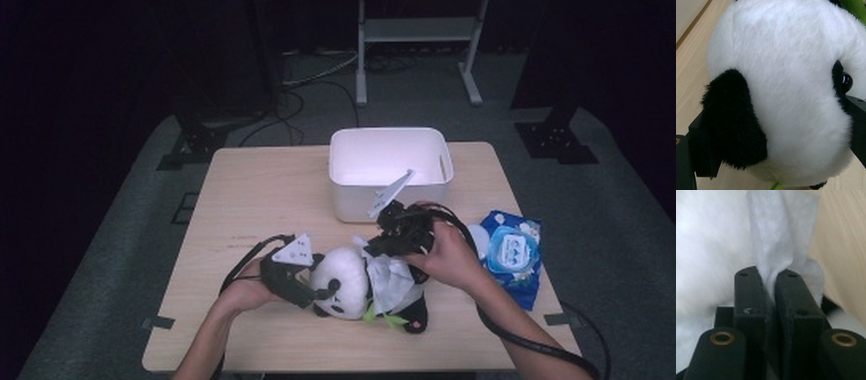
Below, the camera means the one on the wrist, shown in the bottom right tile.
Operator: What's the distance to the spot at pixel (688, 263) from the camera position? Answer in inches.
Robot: 5.5
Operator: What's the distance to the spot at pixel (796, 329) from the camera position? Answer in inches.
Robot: 2.9
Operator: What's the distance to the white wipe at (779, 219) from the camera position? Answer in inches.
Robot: 4.2
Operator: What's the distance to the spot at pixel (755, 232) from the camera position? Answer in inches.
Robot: 4.3
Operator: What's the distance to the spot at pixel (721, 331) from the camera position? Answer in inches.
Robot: 2.8
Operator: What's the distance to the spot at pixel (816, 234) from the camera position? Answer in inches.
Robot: 10.7
